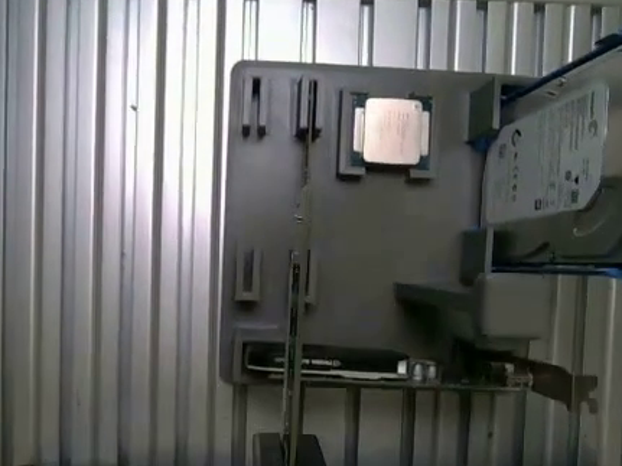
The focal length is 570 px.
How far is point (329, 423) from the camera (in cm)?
39.7
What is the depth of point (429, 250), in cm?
38.2
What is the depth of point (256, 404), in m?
0.40
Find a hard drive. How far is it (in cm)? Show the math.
Location: (586, 153)
Edges: (584, 65), (588, 264)
Size in pixels = sqrt((588 - 584)^2 + (264 - 65)^2) = 199 px
Physical size: about 9.5 cm
Depth = focal length * physical size / size in pixels = 570 * 9.5 / 199 = 27.2 cm
